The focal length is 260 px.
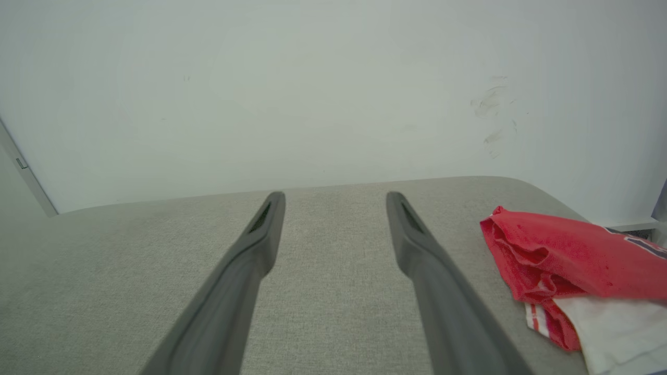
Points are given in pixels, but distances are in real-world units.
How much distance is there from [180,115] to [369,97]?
0.507m

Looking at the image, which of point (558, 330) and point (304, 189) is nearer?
point (558, 330)

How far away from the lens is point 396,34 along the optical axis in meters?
0.563

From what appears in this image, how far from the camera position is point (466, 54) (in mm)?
568

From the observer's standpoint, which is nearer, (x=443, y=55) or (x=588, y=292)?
(x=588, y=292)

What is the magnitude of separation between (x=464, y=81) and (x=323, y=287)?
572 mm

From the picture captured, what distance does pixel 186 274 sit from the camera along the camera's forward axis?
313 mm

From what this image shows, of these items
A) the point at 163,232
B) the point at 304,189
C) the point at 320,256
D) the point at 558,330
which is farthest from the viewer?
the point at 304,189

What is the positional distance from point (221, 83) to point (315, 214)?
1.498ft

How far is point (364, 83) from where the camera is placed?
612mm

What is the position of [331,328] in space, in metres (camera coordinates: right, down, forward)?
(0.000, 0.131, 0.231)

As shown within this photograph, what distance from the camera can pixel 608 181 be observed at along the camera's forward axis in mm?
660

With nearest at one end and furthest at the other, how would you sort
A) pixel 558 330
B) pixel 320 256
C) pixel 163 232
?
pixel 558 330
pixel 320 256
pixel 163 232

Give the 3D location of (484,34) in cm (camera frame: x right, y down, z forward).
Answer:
(33.5, -32.9, 54.8)

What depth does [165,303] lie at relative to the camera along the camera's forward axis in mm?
273

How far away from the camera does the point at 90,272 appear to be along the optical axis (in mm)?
339

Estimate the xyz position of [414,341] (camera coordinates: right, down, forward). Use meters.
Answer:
(0.070, 0.134, 0.214)

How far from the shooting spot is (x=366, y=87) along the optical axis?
0.616 m

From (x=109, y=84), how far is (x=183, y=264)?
0.654 m

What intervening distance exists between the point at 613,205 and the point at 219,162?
1134 mm

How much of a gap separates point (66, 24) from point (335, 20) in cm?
69.5

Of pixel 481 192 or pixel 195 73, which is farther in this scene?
pixel 195 73

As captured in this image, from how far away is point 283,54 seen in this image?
1.969 ft
